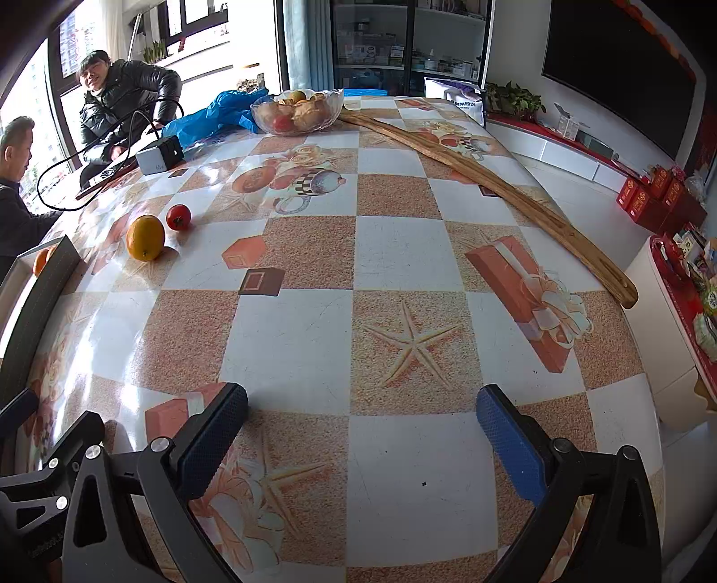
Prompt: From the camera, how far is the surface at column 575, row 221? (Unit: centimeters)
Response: About 115.3 centimeters.

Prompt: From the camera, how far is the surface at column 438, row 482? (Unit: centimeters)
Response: About 9.2 centimeters.

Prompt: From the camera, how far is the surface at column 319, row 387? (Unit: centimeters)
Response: About 11.6 centimeters.

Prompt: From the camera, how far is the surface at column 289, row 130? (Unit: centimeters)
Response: About 28.1 centimeters.

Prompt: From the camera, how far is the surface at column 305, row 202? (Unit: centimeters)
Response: About 19.7 centimeters.

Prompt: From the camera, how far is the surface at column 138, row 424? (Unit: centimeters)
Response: About 9.7 centimeters.

